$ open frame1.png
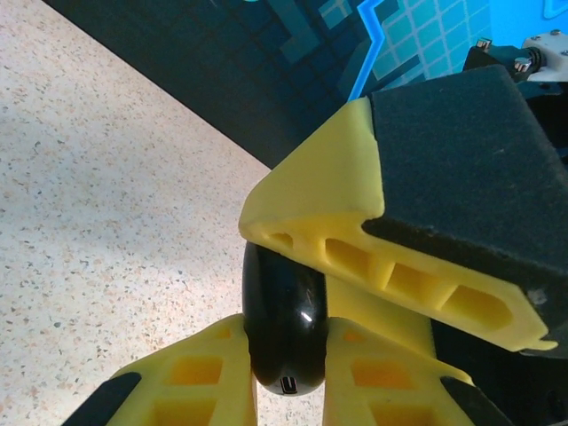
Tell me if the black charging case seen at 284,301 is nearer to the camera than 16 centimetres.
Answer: yes
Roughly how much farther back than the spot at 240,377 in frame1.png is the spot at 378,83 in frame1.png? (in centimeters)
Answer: ~46.9 centimetres
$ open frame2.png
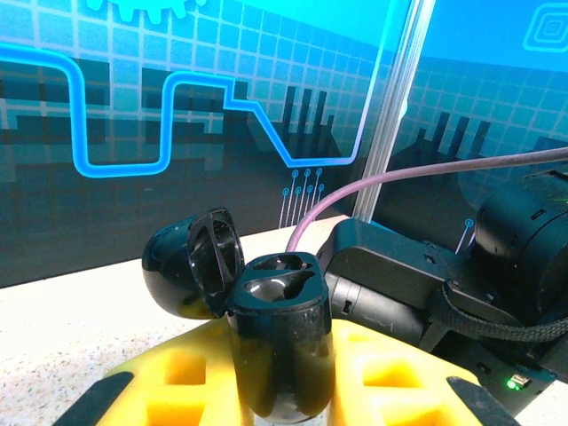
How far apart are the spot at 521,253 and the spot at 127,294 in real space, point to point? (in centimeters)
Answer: ~46.6 centimetres
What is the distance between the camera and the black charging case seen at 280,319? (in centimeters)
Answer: ~6.1 centimetres
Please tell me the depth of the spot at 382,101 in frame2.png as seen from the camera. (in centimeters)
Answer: ~82.6 centimetres
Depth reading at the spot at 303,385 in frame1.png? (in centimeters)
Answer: ~7.9 centimetres
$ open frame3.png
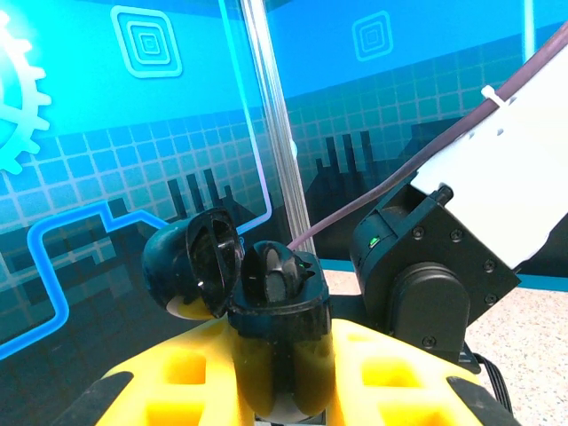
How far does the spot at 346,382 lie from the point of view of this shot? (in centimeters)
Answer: ~6.6 centimetres
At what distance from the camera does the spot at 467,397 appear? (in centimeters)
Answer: ~5.9 centimetres
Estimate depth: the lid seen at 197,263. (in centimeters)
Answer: ~8.1 centimetres
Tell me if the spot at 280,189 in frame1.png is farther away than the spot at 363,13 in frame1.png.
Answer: no
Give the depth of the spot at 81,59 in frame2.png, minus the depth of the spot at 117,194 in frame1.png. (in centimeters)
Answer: 13.4 centimetres
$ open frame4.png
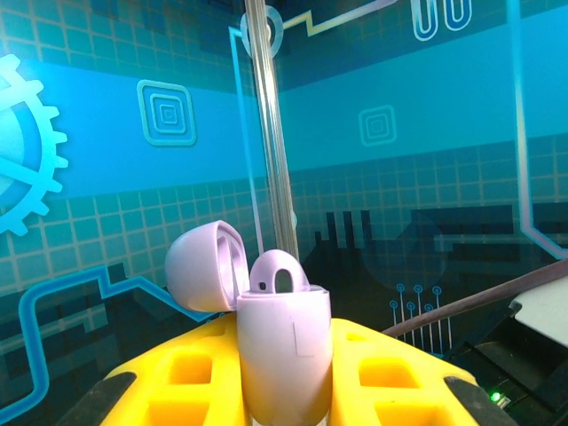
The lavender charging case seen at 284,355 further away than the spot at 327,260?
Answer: no
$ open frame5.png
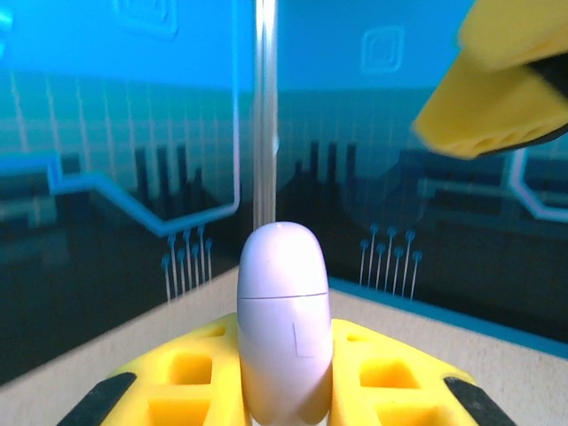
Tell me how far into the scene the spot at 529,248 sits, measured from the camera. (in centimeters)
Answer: ~56.8 centimetres
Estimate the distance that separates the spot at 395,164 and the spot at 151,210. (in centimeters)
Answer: ~46.0 centimetres
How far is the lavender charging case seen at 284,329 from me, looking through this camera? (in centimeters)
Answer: ~6.5 centimetres
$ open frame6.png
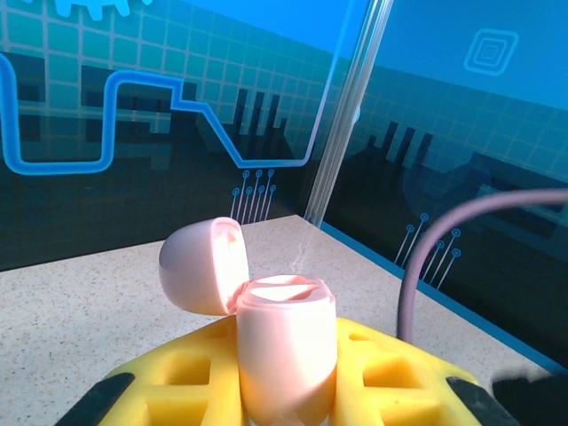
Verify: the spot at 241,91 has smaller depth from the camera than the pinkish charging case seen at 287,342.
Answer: no
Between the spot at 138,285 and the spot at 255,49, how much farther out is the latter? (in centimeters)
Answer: ~9.2 centimetres
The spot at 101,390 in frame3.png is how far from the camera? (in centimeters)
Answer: ~6.0 centimetres
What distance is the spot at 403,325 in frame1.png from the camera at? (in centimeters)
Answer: ~11.7 centimetres
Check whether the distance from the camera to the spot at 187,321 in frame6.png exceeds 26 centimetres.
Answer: yes
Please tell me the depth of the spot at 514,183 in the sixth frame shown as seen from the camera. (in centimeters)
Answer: ~64.0 centimetres
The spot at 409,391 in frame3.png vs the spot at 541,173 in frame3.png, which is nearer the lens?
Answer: the spot at 409,391 in frame3.png
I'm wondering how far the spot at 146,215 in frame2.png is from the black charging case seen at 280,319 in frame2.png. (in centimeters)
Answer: ~52.6 centimetres
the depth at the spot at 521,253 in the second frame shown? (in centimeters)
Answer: ~14.8 centimetres
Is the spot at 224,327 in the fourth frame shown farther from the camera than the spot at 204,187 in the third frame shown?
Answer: no
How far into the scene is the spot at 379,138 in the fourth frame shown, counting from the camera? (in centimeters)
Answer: ~71.0 centimetres
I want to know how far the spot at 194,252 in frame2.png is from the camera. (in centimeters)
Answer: ~7.5 centimetres
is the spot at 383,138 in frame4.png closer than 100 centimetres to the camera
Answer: yes
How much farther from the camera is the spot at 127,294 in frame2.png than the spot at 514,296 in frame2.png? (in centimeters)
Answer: ~31.9 centimetres
